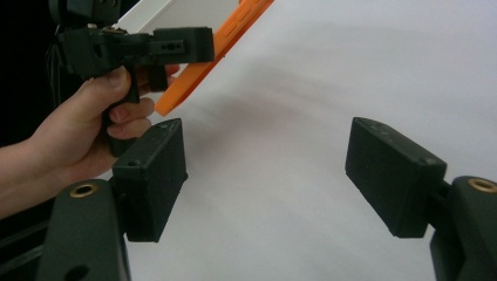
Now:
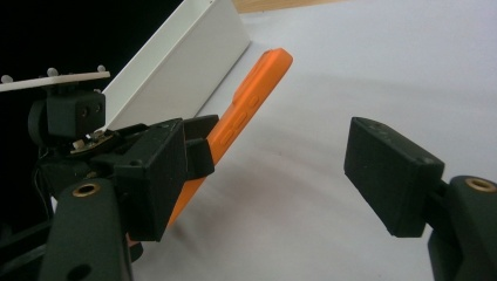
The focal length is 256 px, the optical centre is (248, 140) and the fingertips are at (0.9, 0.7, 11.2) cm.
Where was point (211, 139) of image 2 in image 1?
[215, 30]
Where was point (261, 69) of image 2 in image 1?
out of view
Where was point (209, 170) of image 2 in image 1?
[210, 61]
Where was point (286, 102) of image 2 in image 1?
[285, 45]
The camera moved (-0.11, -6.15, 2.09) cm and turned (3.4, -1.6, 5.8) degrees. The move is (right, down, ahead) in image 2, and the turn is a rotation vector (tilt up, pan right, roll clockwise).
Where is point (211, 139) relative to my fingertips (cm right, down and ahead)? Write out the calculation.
Same point in image 1: (215, 30)
Lens distortion: small
With the camera's turn undone = (215, 30) rotated by (-3.4, 1.6, -5.8) degrees = (213, 51)
Parallax in y = 51 - 139 = -88 px
Pixels from centre = 51 - 140 = -89 px
Depth = (focal length * move down - pixels from centre * move ahead) / parallax = (256 * (-6.15) - (-89) * 2.09) / (-88) = (-1574.4 - (-186.01)) / (-88) = -1388.39 / (-88) = 15.8 cm
Right of the camera = (x - centre x) * depth / focal length = (211 - 248) * 15.8 / 256 = -2.3 cm
Down from the camera = (y - centre y) * depth / focal length = (139 - 140) * 15.8 / 256 = -0.1 cm
Offset = (right, down, depth) - fingertips = (-2.3, -0.1, 15.8) - (0.9, 0.7, 11.2) = (-3.2, -0.8, 4.6) cm
Is that point where the fingertips would close? no
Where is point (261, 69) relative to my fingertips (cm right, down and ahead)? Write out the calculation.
Same point in image 1: out of view, so can't triangulate
Depth ≈ 15.2 cm
Right of the camera = (x - centre x) * depth / focal length = (261 - 248) * 15.2 / 256 = 0.8 cm
Down from the camera = (y - centre y) * depth / focal length = (69 - 140) * 15.2 / 256 = -4.2 cm
Offset = (right, down, depth) - fingertips = (0.8, -4.2, 15.2) - (0.9, 0.7, 11.2) = (-0.1, -4.9, 4.0) cm
Is that point where the fingertips would close? no
